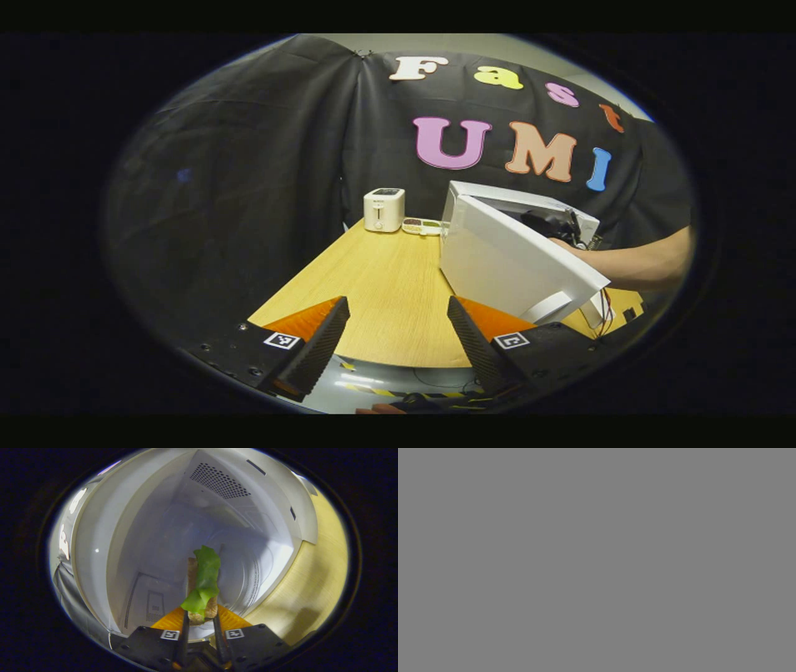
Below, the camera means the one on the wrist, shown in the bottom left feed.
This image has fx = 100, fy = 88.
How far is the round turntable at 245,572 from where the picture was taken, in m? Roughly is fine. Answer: 0.16 meters
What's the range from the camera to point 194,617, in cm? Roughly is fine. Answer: 9 centimeters
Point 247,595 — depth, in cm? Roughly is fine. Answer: 14 centimeters
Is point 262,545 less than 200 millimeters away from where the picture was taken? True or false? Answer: True
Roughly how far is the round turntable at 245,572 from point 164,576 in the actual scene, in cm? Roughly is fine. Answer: 24 centimeters
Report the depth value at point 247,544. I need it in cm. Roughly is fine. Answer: 17 centimeters
